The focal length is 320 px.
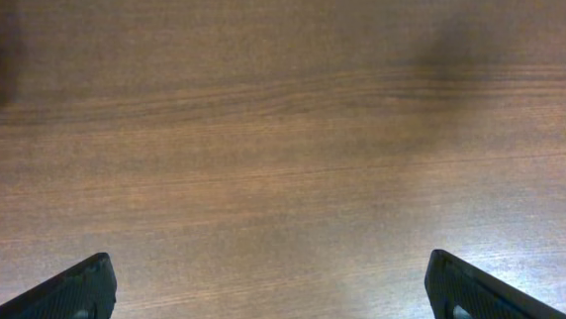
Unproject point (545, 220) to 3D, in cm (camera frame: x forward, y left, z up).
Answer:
(35.1, -28.2, -6.5)

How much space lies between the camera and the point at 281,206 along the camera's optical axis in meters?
0.318

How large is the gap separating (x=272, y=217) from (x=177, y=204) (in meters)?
0.092

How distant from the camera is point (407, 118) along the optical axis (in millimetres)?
346

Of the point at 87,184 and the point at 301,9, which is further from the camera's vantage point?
the point at 301,9

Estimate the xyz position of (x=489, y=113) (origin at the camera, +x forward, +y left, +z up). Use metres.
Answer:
(0.359, -0.228, 0.051)

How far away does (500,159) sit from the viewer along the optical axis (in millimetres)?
353

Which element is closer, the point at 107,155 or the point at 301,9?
the point at 107,155

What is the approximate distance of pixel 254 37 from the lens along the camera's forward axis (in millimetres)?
337

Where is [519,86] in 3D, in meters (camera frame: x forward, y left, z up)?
(0.368, -0.269, 0.083)

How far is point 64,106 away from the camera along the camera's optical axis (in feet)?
0.997

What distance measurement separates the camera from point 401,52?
356 mm

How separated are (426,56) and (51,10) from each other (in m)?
0.399

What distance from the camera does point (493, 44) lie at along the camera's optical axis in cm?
37.1

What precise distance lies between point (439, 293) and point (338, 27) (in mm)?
318

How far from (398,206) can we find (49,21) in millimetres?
401

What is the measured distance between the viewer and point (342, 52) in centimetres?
34.7

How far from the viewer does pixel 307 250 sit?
316mm

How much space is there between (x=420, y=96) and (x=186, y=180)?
0.261 meters

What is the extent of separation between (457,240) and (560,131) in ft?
0.584
